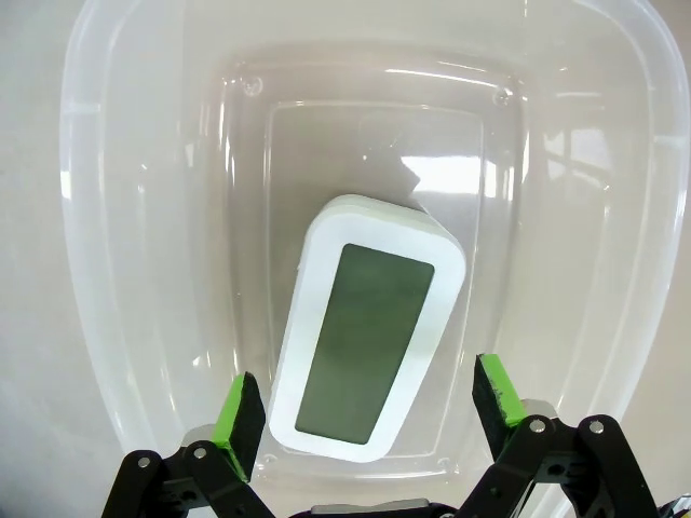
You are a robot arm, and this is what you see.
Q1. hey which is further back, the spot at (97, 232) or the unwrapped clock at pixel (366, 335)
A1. the spot at (97, 232)

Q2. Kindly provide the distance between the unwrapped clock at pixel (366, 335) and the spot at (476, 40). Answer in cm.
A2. 16.3 cm

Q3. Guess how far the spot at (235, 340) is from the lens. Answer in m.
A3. 0.236 m

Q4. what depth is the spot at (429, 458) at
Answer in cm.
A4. 26.9 cm

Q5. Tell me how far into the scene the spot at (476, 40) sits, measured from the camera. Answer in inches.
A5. 6.9 in

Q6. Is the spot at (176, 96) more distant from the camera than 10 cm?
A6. yep

